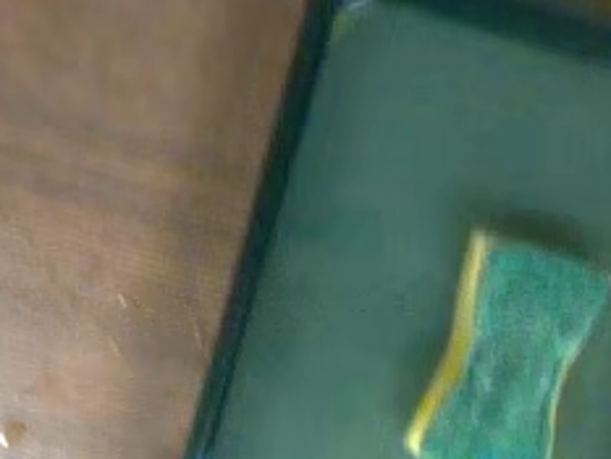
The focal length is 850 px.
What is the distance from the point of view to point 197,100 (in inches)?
14.11

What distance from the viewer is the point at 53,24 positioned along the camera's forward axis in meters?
0.361

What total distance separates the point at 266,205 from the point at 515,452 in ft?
0.454

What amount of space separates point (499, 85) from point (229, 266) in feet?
0.440

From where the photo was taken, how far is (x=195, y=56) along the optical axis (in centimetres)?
35.9

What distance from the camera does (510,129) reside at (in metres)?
0.348

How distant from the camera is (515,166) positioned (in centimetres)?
34.8

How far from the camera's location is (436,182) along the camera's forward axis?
0.349 meters

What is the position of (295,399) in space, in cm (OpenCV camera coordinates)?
(-0.3, 7.0, 35.2)

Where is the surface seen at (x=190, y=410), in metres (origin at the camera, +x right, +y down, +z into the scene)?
(-0.046, 0.075, 0.358)

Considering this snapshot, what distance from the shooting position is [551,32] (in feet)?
1.113

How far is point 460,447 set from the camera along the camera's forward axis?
1.067ft

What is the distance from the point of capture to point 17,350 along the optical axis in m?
0.361

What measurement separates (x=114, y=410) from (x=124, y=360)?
0.069ft

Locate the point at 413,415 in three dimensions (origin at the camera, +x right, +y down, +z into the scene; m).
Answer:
(0.045, 0.077, 0.349)

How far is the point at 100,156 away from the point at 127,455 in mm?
123

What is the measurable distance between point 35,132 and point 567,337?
9.00 inches

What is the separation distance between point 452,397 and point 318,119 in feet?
0.407
